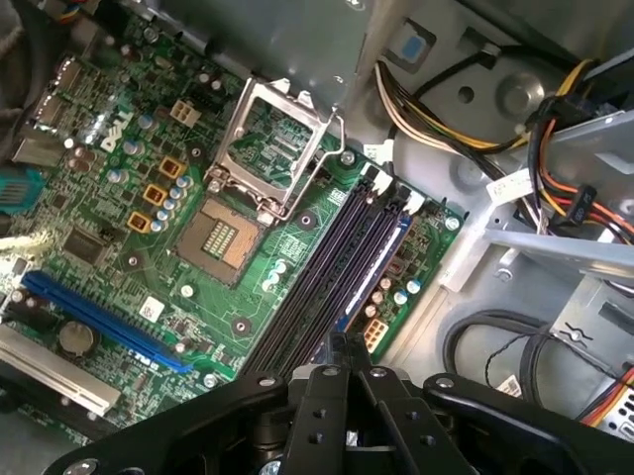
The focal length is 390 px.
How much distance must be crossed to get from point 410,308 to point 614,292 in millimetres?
104

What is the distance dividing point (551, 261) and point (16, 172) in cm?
29.2

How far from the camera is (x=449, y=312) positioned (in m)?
0.25

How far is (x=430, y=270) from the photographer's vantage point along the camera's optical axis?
0.760 feet

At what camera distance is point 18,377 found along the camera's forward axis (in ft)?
0.75

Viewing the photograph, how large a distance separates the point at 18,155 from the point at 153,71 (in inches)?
3.24

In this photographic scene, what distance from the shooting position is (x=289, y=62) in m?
0.17

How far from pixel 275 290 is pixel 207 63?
0.446 ft

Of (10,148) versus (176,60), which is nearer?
(10,148)

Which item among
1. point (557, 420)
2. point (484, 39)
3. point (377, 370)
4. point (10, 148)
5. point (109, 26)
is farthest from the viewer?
point (484, 39)

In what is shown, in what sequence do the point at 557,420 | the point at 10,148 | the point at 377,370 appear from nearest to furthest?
the point at 557,420
the point at 377,370
the point at 10,148

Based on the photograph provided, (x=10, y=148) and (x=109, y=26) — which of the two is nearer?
(x=10, y=148)

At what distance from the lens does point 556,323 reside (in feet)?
0.62

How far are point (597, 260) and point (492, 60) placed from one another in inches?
5.78

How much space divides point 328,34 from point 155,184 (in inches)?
5.59

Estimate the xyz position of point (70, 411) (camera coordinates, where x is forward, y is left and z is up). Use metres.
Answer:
(0.230, 0.147, -0.101)

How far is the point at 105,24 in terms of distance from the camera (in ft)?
0.67

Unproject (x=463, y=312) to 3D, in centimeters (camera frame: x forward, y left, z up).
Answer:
(24.8, -9.2, -4.5)

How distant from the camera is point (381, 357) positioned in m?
0.24

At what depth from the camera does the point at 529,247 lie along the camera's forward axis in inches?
7.24

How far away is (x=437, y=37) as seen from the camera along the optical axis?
0.23m

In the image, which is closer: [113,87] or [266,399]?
[266,399]

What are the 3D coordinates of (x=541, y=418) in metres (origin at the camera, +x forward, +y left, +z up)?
(0.090, -0.052, -0.041)
